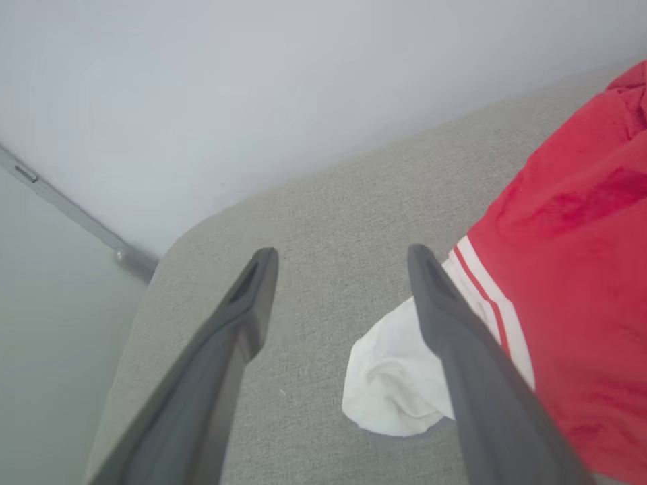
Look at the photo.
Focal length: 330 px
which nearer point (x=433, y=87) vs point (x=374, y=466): Point (x=374, y=466)
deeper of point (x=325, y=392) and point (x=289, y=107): Point (x=289, y=107)
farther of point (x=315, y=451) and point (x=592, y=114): Point (x=592, y=114)
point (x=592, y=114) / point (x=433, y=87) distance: 30.4 centimeters
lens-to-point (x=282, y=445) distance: 22.4 centimeters
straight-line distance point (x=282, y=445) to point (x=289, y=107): 47.7 centimeters
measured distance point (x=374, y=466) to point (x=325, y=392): 5.6 centimeters
